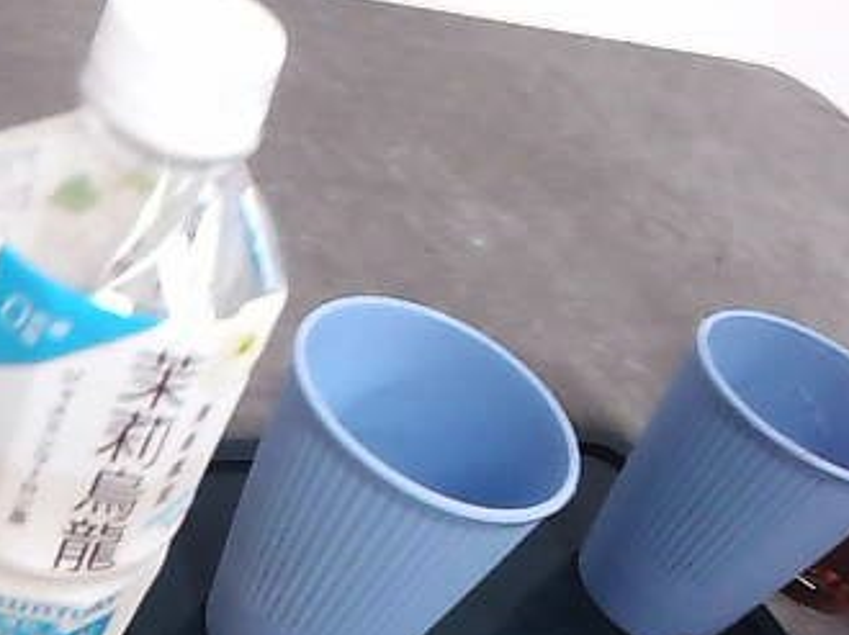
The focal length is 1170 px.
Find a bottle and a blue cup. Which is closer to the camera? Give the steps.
Bottle: at (111, 296), depth ≈ 19.4 cm
Blue cup: at (369, 548), depth ≈ 29.8 cm
Depths: 19.4 < 29.8
Closer to the camera: bottle
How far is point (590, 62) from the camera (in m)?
0.91
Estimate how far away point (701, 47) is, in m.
1.02
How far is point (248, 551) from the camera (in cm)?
33.1
